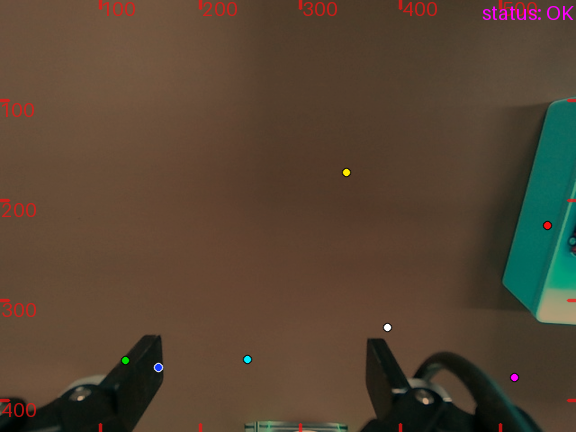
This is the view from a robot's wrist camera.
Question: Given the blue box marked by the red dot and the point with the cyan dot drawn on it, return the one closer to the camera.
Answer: The blue box marked by the red dot

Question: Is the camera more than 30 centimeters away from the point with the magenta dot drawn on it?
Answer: Yes

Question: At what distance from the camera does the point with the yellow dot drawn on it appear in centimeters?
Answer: ~53.7 centimeters

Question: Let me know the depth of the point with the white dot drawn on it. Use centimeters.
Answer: ~60.7 centimeters

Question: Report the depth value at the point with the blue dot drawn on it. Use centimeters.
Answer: ~14.6 centimeters

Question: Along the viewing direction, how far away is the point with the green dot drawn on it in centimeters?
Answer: ~12.6 centimeters

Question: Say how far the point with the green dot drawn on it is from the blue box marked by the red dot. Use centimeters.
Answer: ~56.0 centimeters

